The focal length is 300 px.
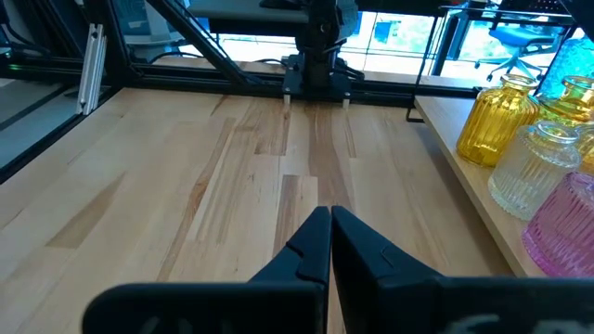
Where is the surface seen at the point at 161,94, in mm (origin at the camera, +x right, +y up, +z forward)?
(-257, 132, 544)

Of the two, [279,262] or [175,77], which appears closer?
[279,262]

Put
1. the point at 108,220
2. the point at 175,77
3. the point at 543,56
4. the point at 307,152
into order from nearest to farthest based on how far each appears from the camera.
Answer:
the point at 108,220 < the point at 307,152 < the point at 175,77 < the point at 543,56

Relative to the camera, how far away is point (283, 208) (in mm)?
340

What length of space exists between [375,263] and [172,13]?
1.803 feet

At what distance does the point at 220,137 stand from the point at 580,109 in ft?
1.40

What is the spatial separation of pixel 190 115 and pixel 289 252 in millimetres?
470

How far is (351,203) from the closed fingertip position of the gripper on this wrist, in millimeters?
249

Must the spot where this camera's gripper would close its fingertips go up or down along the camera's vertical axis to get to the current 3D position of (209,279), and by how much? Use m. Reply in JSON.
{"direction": "down", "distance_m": 0.081}

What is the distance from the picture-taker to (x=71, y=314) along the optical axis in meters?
0.23

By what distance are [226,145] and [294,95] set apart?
17.2cm

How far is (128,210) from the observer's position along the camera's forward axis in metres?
0.32

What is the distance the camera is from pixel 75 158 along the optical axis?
0.39 meters

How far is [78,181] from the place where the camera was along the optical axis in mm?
351

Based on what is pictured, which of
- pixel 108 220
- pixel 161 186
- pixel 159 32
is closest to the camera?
pixel 108 220

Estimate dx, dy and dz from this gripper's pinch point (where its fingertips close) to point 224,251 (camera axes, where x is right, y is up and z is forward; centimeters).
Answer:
(-8.6, -6.3, 18.0)

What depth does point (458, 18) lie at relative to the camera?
2280 millimetres

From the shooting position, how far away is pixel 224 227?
12.30 inches

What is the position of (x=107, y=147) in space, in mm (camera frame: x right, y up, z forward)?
(-266, 26, 405)

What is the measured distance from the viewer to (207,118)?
487 mm

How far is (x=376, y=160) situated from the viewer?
0.42 metres

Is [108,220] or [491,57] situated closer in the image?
[108,220]

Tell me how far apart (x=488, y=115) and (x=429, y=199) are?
0.12 meters

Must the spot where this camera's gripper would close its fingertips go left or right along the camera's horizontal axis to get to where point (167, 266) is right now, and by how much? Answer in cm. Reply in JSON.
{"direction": "left", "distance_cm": 13.3}

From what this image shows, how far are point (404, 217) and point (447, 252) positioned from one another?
0.06 metres

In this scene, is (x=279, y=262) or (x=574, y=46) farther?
(x=574, y=46)

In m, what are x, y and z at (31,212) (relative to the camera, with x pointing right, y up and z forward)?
(-0.282, -0.048, 0.309)
